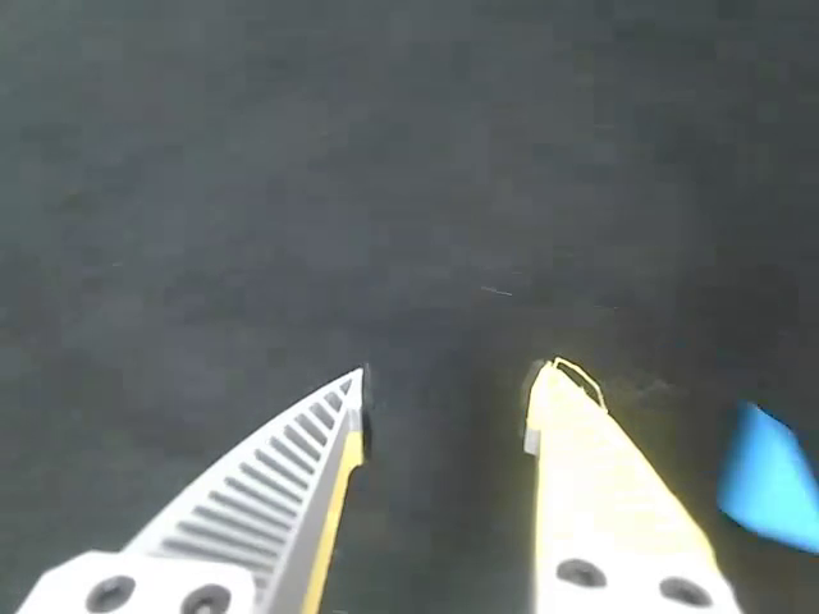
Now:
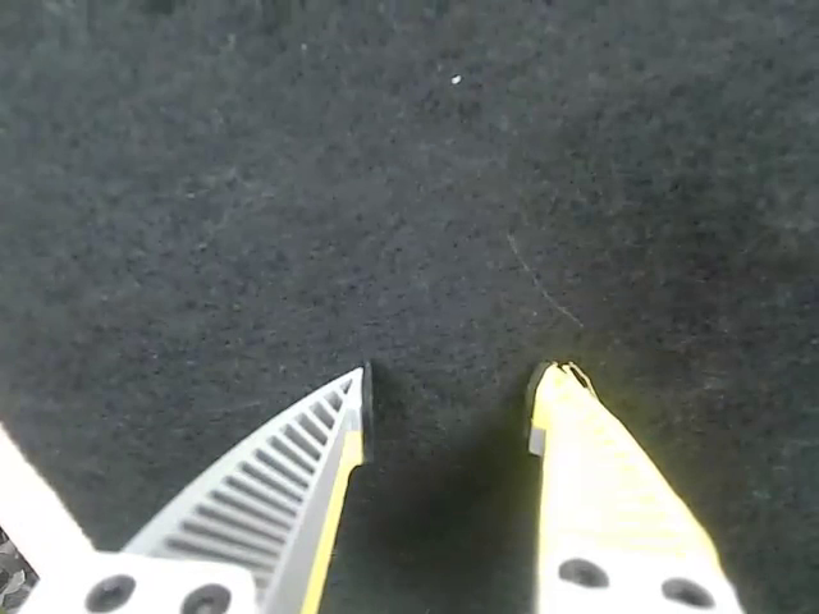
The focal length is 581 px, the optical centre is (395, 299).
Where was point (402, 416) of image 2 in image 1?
hidden
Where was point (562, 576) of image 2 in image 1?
on the gripper
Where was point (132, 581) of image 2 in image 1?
on the gripper
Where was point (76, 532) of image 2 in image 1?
out of view
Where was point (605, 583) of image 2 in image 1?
on the gripper
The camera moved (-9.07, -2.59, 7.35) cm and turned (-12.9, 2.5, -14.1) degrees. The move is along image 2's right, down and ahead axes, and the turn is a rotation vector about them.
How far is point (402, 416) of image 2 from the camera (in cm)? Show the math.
Same point in image 1: hidden, so can't triangulate
Estimated depth ≈ 14.4 cm
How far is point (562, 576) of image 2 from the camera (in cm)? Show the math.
Same point in image 1: it moves with the camera, so can't triangulate
Estimated depth ≈ 7.3 cm
